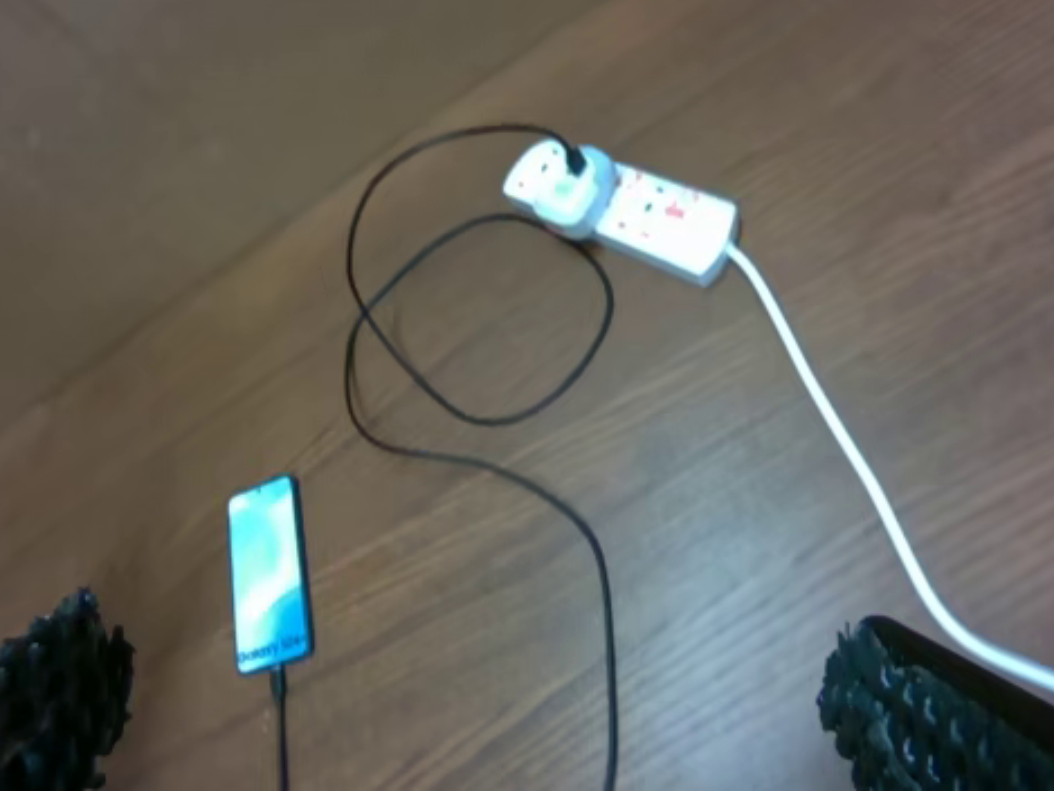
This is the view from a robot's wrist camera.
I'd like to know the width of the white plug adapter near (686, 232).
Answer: 7.0 centimeters
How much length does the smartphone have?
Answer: 15.7 centimeters
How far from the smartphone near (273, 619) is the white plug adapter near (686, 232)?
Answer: 46.0 centimeters
